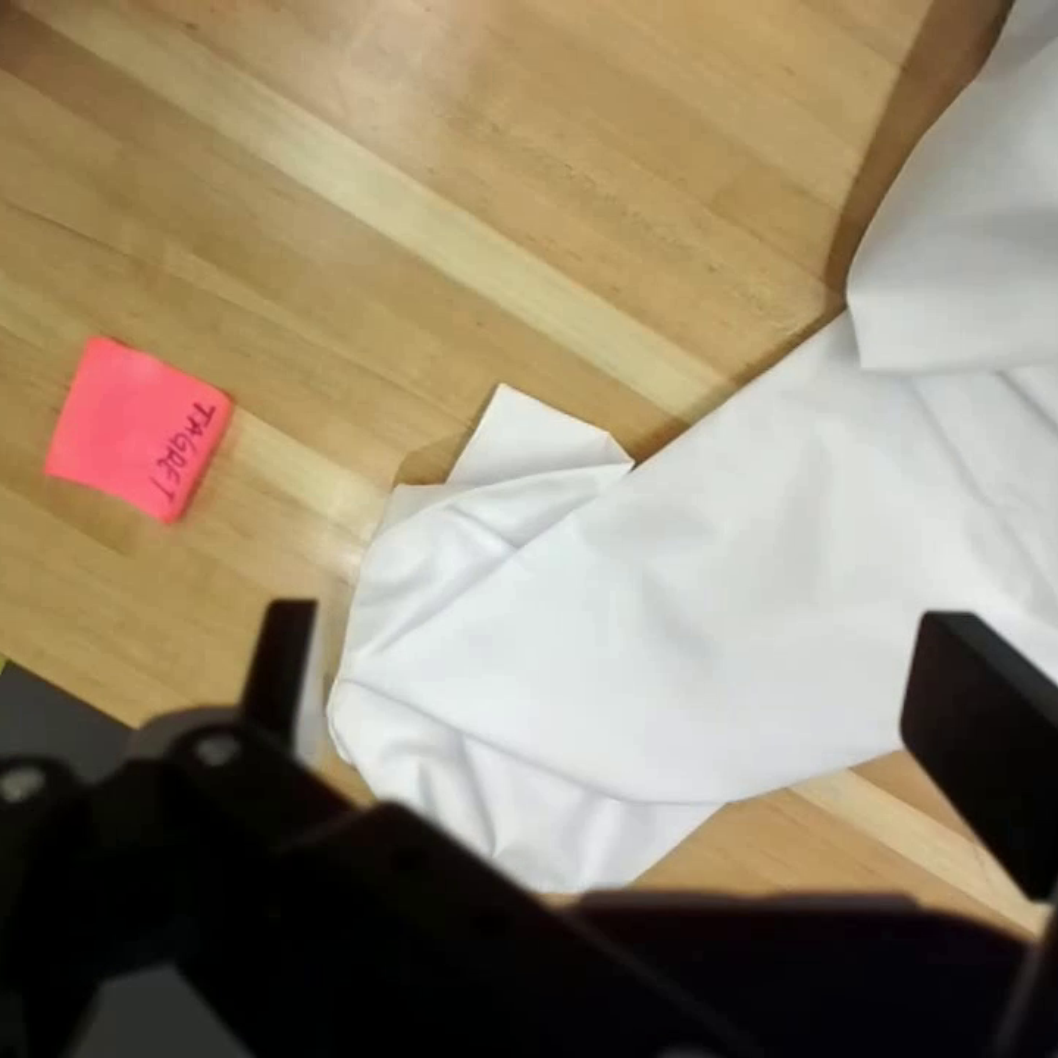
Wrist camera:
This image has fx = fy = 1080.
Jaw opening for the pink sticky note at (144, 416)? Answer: My estimate is 0.072 metres.
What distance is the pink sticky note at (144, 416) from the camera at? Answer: Approximately 0.511 metres.
